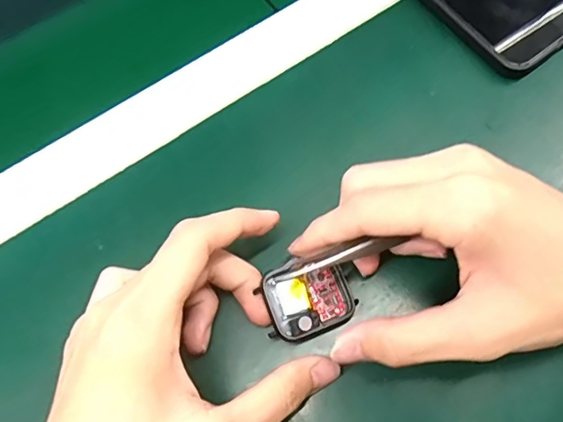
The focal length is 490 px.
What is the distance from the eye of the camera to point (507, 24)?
29.7 cm

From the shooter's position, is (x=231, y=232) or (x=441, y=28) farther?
(x=441, y=28)

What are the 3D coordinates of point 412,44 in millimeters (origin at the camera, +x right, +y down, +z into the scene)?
(84, -107, 310)

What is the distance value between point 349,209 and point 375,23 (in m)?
0.162

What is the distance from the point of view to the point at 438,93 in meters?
0.297

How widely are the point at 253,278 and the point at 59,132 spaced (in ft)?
2.615

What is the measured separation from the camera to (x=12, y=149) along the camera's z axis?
887 millimetres

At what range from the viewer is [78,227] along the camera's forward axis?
28.9 cm

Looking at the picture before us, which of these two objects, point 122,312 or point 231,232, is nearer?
point 122,312

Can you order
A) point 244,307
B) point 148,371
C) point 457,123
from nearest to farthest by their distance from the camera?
point 148,371
point 244,307
point 457,123

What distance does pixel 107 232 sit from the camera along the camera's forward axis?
286 millimetres

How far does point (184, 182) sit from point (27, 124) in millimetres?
727

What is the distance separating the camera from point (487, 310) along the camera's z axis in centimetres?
20.0

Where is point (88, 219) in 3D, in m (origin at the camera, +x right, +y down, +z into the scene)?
(-0.110, 0.005, 0.290)

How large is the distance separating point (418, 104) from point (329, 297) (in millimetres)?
133

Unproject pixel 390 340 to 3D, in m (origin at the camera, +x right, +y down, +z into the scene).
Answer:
(0.048, 0.057, 0.212)

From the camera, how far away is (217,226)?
22.4 centimetres

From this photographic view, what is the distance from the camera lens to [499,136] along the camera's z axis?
0.285m

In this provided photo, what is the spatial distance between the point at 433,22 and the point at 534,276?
0.631ft

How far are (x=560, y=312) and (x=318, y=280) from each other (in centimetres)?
11.3

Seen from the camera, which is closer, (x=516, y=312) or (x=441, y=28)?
(x=516, y=312)

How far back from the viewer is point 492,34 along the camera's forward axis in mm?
295

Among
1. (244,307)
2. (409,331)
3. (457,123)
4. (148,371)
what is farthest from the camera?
(457,123)
